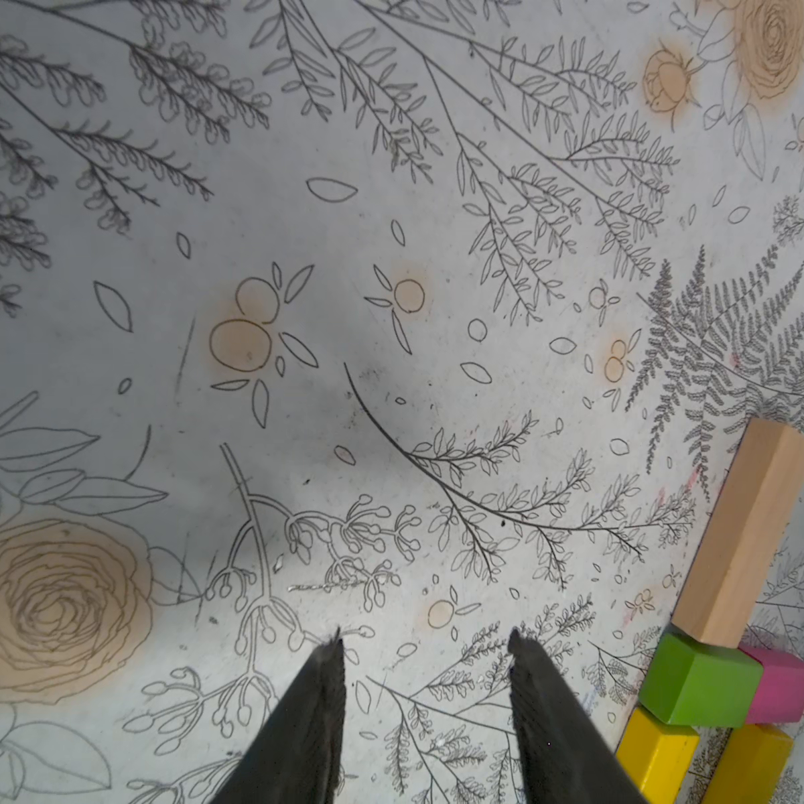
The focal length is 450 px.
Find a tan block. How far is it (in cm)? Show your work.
Position in the image: (744, 536)
Opposite edges: (701, 641), (787, 424)
Apparent size = sqrt((787 - 701)**2 + (641 - 424)**2) = 233 px
Physical size ~ 8.7 cm
Depth = focal length * physical size / apparent size = 450 * 8.7 / 233 = 16.8 cm
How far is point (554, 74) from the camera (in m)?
0.121
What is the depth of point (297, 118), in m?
0.096
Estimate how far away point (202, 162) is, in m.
0.091
